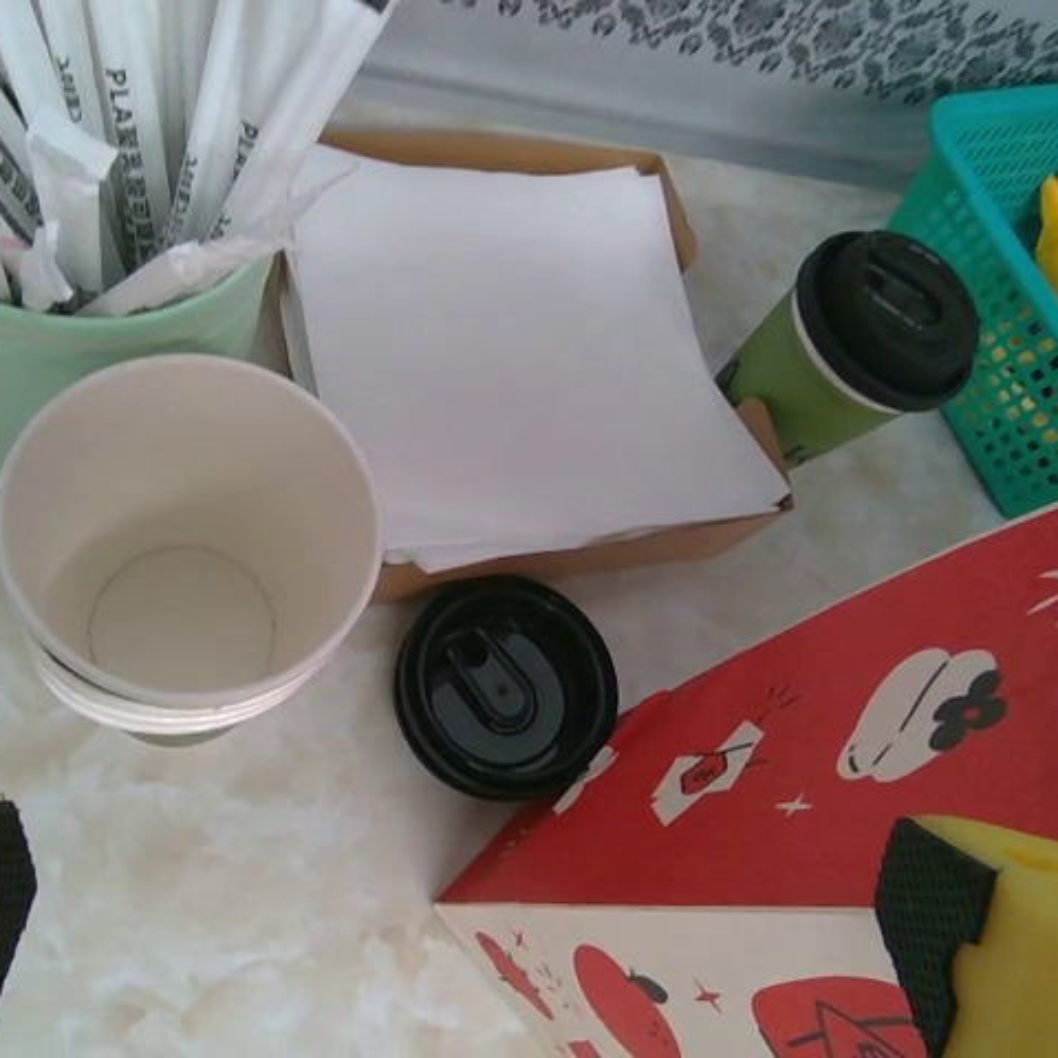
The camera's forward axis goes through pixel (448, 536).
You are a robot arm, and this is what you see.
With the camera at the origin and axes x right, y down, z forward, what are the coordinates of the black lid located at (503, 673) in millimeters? (23, 57, 360)
